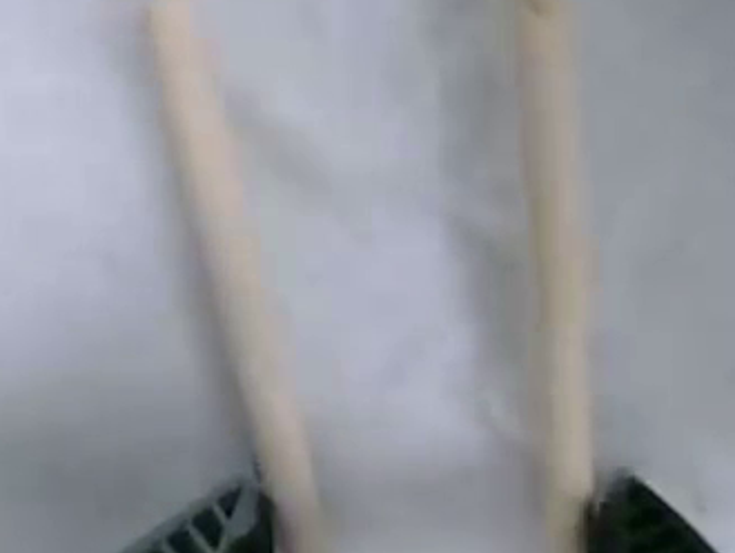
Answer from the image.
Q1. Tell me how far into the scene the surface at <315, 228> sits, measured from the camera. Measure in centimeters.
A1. Depth: 10.7 centimeters.

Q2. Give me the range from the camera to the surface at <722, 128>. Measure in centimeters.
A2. 10.7 centimeters.

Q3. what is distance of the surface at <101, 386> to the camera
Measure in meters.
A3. Roughly 0.113 meters from the viewpoint.

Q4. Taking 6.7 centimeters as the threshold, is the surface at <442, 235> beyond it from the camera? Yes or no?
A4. yes

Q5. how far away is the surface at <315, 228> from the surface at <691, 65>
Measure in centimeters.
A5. Approximately 4.1 centimeters.

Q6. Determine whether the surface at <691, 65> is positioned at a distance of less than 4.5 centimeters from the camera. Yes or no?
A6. no

